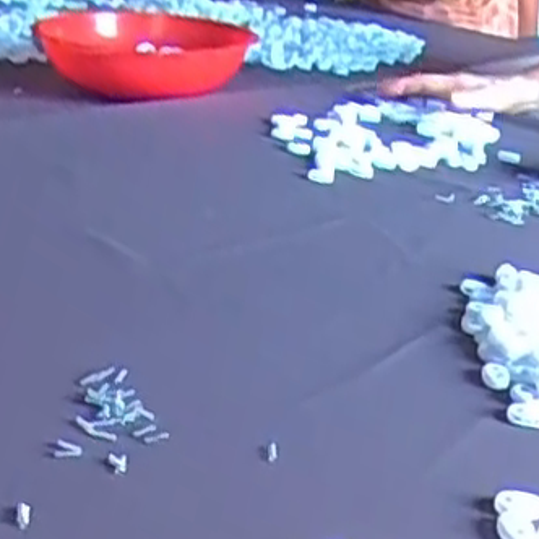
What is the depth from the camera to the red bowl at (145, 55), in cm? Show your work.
Edge pixels: (36, 38), (257, 38)
Actual span across the view ~ 24.3 cm
Span in the image = 257 - 36 = 221 px
Focal length ~ 1030 px
Depth = focal length * actual span / span in the image = 1030 * 24.3 / 221 = 113.3 cm
